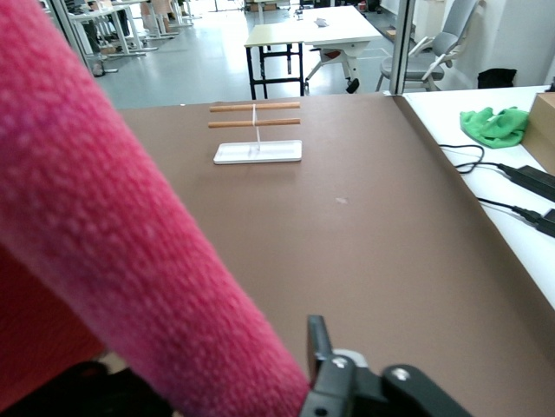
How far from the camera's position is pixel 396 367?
11.2cm

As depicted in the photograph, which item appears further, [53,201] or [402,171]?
[402,171]

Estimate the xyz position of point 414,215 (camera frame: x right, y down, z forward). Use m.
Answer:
(0.271, 0.012, 0.676)

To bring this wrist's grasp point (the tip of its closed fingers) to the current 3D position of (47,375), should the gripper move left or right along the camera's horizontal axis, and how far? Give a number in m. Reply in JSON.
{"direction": "left", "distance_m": 0.078}

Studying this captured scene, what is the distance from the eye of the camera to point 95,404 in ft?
0.33

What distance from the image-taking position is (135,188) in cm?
8.7

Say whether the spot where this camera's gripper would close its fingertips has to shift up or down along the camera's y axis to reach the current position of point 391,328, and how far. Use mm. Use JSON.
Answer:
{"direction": "down", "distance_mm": 111}

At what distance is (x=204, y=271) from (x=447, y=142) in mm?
968

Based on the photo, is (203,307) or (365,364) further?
(365,364)

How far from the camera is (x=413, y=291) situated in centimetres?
52.8

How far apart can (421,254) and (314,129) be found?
568mm

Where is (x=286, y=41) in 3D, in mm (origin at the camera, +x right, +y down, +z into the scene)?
(46, -1122, 2222)

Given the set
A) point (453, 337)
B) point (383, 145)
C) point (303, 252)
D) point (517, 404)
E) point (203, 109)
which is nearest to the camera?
point (517, 404)

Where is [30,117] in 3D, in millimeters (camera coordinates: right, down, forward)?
(-55, -21, 74)

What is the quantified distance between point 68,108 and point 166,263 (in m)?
0.04

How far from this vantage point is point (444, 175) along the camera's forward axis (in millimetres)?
783

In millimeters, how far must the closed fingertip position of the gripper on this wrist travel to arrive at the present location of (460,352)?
400

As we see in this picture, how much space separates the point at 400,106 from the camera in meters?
1.14

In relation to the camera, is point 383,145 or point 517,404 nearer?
point 517,404

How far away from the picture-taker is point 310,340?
13.9 cm

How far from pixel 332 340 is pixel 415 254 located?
0.23m

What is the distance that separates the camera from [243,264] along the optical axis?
60.5cm

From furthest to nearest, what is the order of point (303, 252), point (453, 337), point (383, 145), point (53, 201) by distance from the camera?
point (383, 145)
point (303, 252)
point (453, 337)
point (53, 201)

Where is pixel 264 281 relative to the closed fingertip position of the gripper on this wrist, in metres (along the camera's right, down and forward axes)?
(-0.016, 0.060, 0.406)

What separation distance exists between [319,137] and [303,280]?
54.2 cm

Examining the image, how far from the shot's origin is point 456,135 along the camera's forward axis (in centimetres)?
94.2

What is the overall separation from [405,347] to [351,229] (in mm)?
252
